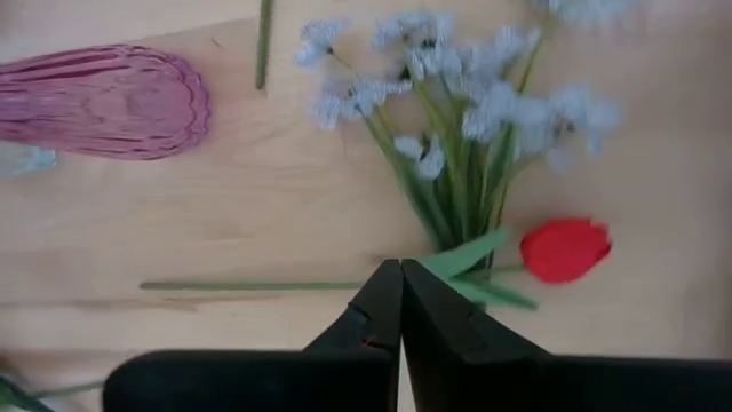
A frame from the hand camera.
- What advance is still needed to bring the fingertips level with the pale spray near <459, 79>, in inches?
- Approx. 5.1 in
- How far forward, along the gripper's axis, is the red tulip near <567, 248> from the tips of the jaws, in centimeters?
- Approx. 9.0 cm
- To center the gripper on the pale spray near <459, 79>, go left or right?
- Right
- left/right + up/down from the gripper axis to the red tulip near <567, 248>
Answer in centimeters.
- 10.2 cm to the right, 3.8 cm down
